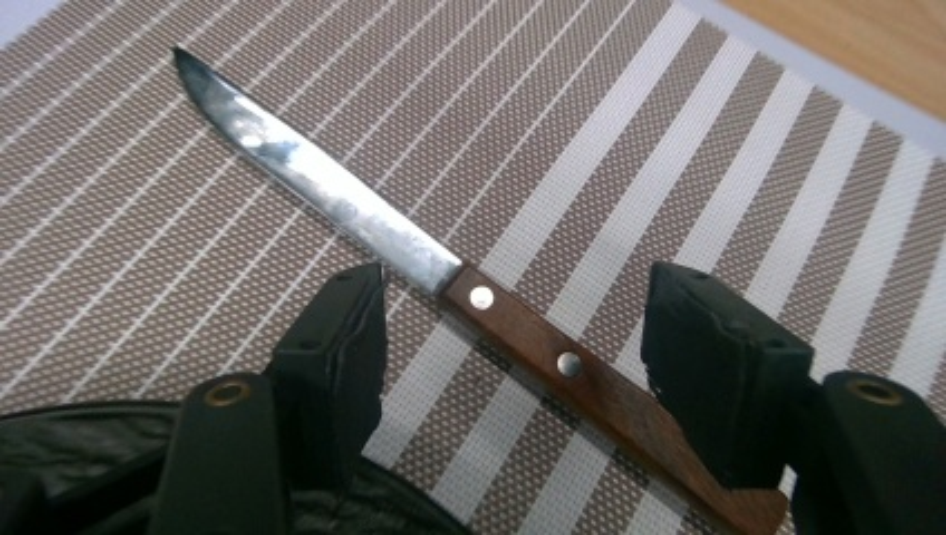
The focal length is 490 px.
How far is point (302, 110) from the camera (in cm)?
14.7
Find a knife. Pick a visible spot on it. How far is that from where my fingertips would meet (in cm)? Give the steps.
Where the fingertips would meet: pixel (510, 295), depth ≈ 11.2 cm
Knife: pixel (576, 375), depth ≈ 12.3 cm
Forward = object depth − fingertip depth = 12.3 − 11.2 = 1.1 cm
Right of the fingertips ≈ 1.8 cm
Down from the fingertips ≈ 2.1 cm
Total distance = √(forward² + right² + down²) = √(1.1² + 1.8² + 2.1²) = 3.0 cm
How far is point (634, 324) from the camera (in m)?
0.138
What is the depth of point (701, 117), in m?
0.162
